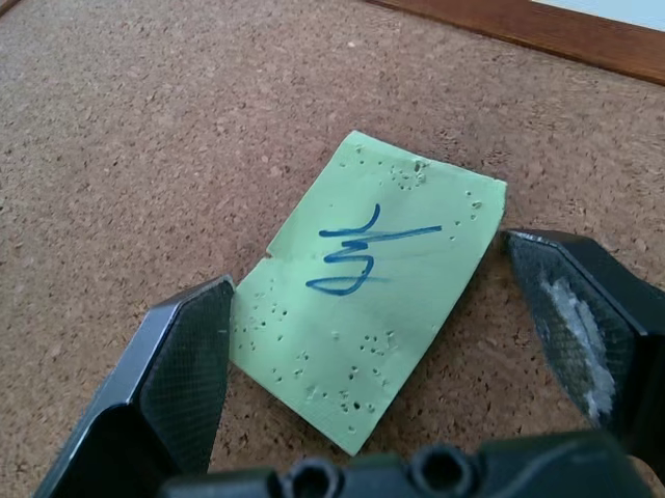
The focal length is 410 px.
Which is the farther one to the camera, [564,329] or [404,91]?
[404,91]

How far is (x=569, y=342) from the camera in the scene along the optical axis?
2.90 inches

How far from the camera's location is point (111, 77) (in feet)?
0.568

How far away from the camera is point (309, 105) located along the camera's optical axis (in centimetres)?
14.3

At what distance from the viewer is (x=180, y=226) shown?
132 mm

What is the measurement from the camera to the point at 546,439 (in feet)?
0.153

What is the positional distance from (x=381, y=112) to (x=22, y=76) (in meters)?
0.171

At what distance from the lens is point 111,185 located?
147 millimetres

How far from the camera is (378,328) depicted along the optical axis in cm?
10.2

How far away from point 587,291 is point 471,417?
0.042 m

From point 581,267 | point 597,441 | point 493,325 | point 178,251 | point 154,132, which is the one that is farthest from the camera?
point 154,132

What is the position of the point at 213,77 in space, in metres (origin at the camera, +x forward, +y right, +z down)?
(0.159, -0.045, -0.067)

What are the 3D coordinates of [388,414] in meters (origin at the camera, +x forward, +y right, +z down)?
(0.096, 0.014, 0.039)

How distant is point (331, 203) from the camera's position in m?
0.121

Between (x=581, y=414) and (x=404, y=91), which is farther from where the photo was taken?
(x=404, y=91)

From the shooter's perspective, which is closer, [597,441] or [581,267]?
[597,441]

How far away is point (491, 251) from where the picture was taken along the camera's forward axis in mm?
107

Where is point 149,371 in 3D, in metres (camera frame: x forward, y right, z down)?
(0.065, -0.029, 0.020)

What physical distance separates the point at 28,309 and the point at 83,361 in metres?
0.031

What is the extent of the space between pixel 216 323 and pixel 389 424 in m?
0.047

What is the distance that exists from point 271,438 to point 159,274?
0.061m

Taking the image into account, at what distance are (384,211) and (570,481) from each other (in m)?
0.082

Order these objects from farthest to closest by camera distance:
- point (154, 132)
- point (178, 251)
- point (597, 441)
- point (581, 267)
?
point (154, 132), point (178, 251), point (581, 267), point (597, 441)
